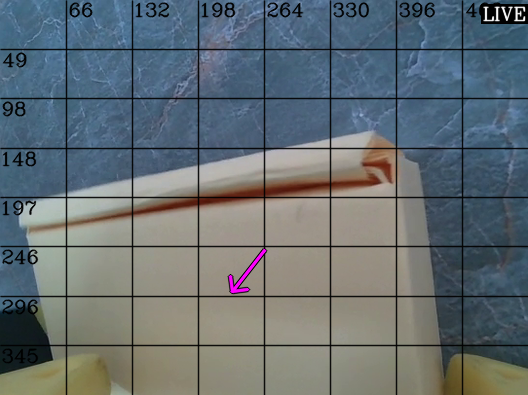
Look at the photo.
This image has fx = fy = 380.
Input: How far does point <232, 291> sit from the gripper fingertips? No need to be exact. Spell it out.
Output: one inch
